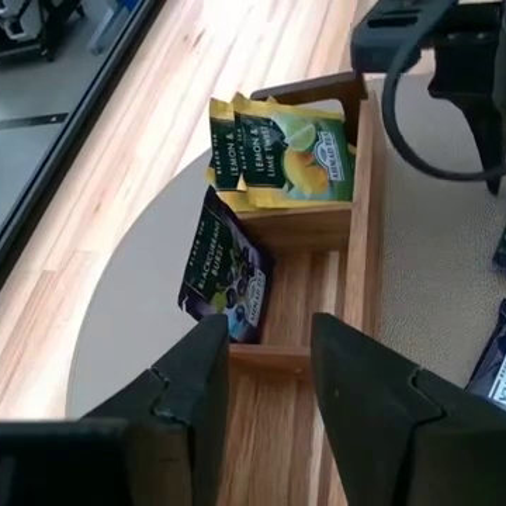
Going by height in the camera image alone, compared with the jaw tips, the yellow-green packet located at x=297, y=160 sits higher.
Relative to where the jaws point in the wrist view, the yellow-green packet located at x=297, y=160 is 20 millimeters up.
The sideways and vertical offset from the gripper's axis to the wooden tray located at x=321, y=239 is 42 millimeters right and 24 millimeters down.
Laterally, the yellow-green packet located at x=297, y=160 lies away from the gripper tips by 26 millimeters right.
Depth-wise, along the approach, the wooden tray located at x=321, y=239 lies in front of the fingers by 153 millimeters.
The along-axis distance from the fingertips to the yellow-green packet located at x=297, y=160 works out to 157 millimeters.
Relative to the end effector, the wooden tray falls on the right.
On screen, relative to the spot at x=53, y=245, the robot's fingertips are lower.
